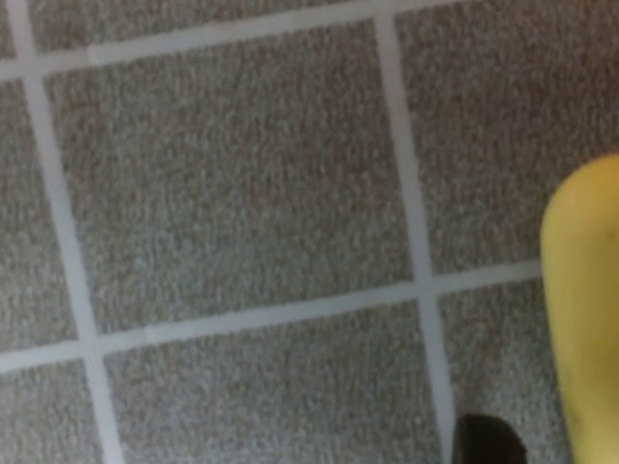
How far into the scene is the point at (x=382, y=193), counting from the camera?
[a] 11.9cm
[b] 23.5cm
a
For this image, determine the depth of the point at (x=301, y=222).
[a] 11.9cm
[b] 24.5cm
a
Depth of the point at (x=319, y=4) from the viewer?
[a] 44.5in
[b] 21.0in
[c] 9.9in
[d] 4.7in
d
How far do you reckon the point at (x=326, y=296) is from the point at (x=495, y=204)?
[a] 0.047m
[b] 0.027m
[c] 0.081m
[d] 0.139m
b
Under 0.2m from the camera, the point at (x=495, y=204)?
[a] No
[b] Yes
b
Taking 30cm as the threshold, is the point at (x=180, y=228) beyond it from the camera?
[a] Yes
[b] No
b
